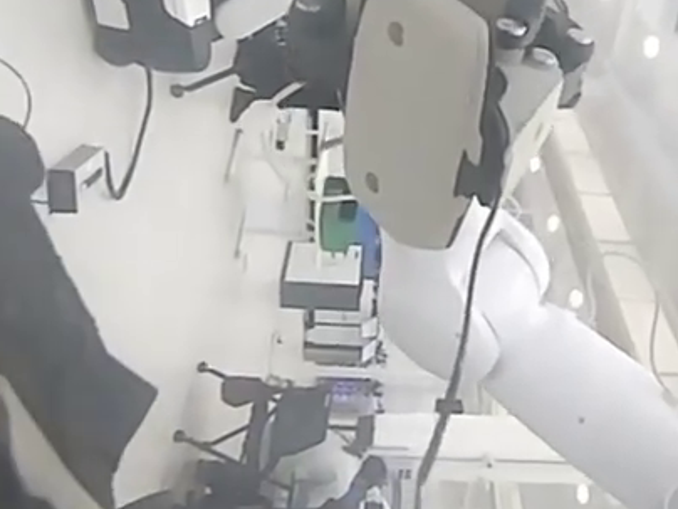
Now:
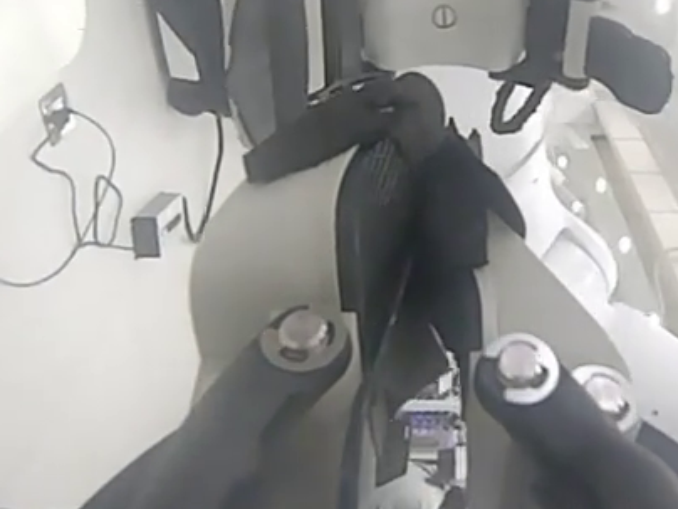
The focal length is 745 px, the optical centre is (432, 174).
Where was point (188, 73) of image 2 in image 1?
[117, 20]
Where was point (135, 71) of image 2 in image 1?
[58, 13]
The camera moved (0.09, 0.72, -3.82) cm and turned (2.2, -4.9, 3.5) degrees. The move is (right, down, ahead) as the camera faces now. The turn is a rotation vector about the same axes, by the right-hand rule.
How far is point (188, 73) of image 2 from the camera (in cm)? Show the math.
Match in image 1: (117, 20)
Lens distortion: small
Without the rotation = (117, 20) rotated by (-2.2, 4.9, -3.5) degrees = (184, 71)
Disparity in x = 184 - 188 = -4 px, too small to triangulate
Depth ≈ 245.7 cm
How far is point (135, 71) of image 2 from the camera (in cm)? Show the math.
Match in image 1: (58, 13)
Lens distortion: small
Without the rotation = (58, 13) rotated by (-2.2, 4.9, -3.5) degrees = (129, 68)
Disparity in x = 129 - 135 = -6 px, too small to triangulate
Depth ≈ 220.8 cm
